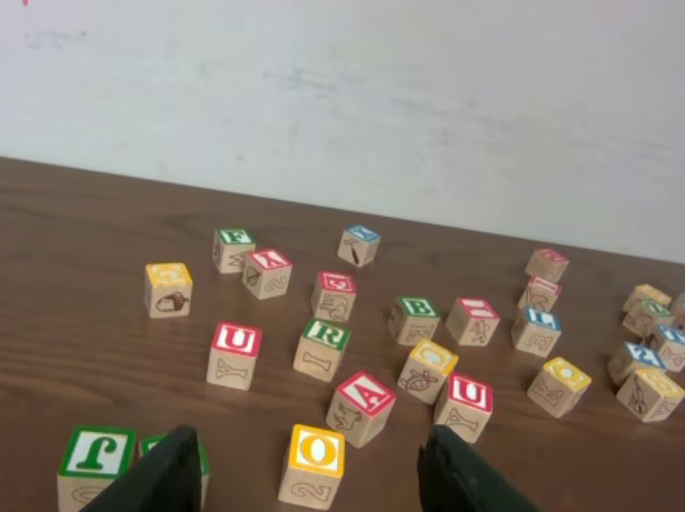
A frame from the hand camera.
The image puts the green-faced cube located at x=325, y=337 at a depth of 0.35 m.
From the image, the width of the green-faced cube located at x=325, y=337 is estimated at 0.03 m.
